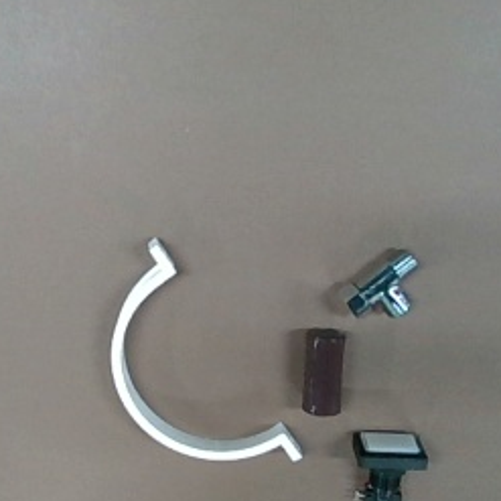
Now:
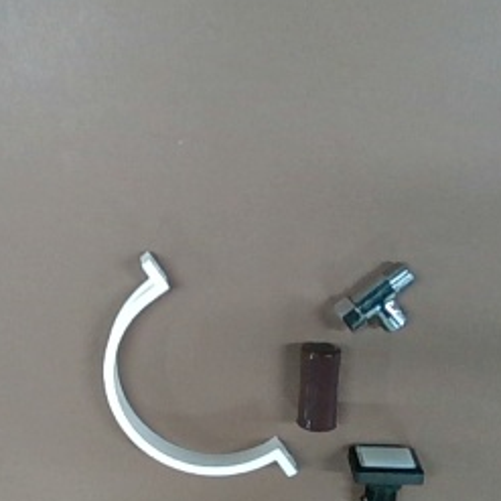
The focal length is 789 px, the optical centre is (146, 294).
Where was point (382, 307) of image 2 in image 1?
[386, 292]
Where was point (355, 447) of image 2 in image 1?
[360, 432]
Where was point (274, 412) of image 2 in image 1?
[280, 397]
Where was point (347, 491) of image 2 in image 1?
[352, 477]
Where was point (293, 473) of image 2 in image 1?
[298, 458]
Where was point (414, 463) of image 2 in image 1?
[418, 448]
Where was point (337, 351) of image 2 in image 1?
[342, 337]
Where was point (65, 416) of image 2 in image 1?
[73, 401]
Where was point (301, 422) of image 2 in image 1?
[306, 408]
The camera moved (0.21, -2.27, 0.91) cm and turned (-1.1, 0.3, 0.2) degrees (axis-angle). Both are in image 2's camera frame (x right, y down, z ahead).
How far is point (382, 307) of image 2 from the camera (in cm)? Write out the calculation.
Same point in image 1: (386, 292)
Lens distortion: small
With the camera's turn undone = (386, 292) rotated by (1.1, -0.3, -0.2) degrees = (382, 276)
Disparity in y = 276 - 307 = -31 px
Pixels from centre = 276 - 294 = -18 px
Depth = (focal length * move down - pixels from centre * move ahead) / disparity = (789 * (-2.27) - (-18) * 0.91) / (-31) = (-1791.03 - (-16.38)) / (-31) = -1774.65 / (-31) = 57.2 cm
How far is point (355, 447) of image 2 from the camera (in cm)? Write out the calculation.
Same point in image 1: (360, 432)
Lens distortion: small
With the camera's turn undone = (360, 432) rotated by (1.1, -0.3, -0.2) degrees = (355, 416)
Disparity in y = 416 - 447 = -31 px
Pixels from centre = 416 - 294 = 122 px
Depth = (focal length * move down - pixels from centre * move ahead) / disparity = (789 * (-2.27) - 122 * 0.91) / (-31) = (-1791.03 - 111.02) / (-31) = -1902.05 / (-31) = 61.4 cm
